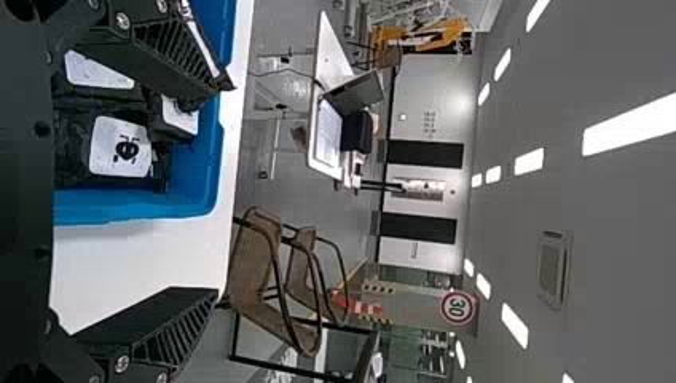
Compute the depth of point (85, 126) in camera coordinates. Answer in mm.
It's 338 mm away.

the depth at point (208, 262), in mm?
About 594 mm from the camera.

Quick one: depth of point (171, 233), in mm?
About 502 mm.

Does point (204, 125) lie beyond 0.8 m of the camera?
No.

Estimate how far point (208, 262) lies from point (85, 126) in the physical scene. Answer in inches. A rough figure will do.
Just about 13 in.

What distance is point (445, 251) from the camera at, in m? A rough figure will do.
Depth: 10.27 m.

